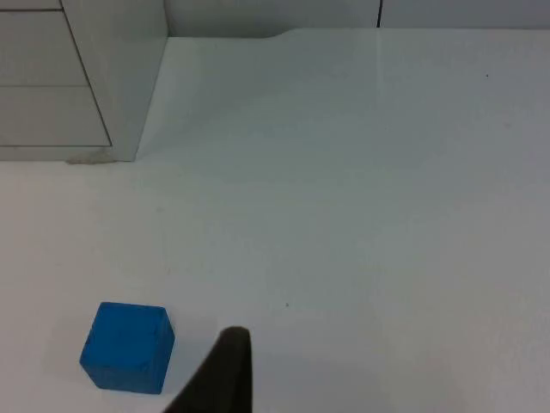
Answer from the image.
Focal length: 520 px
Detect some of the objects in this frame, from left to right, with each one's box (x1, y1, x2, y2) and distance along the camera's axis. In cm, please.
- white drawer cabinet: [0, 11, 88, 86]; 45.1 cm
- blue cube: [80, 302, 174, 394]; 36.6 cm

